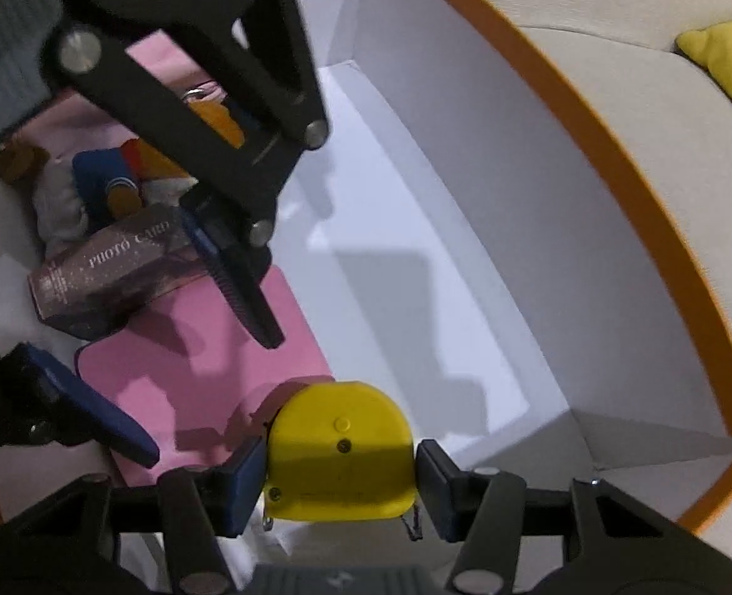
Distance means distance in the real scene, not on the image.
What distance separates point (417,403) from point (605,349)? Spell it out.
Eighty-nine millimetres

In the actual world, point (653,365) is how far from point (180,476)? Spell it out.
One hundred sixty millimetres

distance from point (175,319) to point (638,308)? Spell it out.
One hundred eighty-six millimetres

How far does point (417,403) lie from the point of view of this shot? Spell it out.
Two hundred eleven millimetres

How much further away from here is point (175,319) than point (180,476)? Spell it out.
One hundred millimetres

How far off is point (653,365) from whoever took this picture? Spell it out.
One hundred forty-seven millimetres

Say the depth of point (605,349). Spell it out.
One hundred seventy-three millimetres

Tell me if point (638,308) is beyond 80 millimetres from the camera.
Yes

